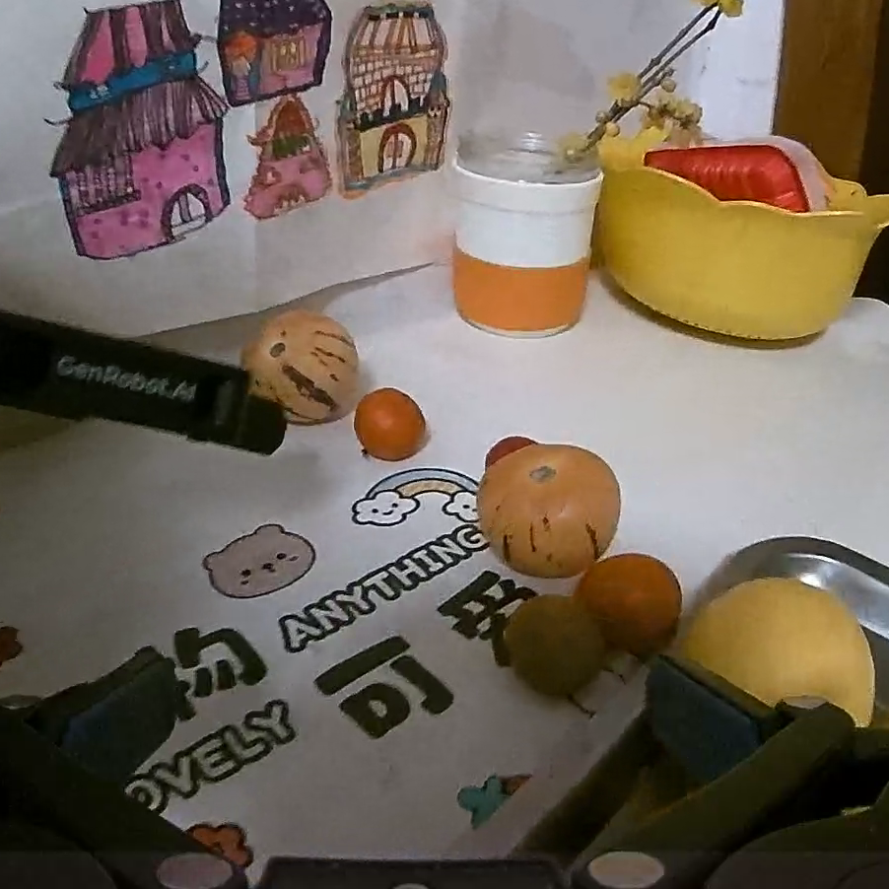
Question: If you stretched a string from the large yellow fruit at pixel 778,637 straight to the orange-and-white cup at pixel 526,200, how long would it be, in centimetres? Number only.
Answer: 26.4

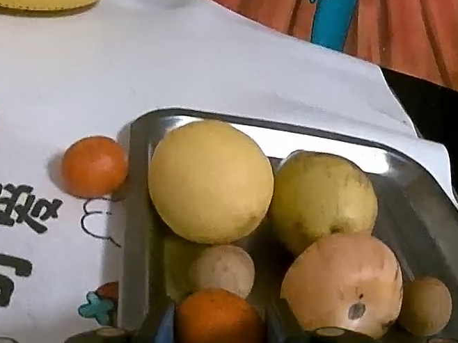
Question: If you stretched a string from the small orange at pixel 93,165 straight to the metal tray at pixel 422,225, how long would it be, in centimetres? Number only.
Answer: 19.9

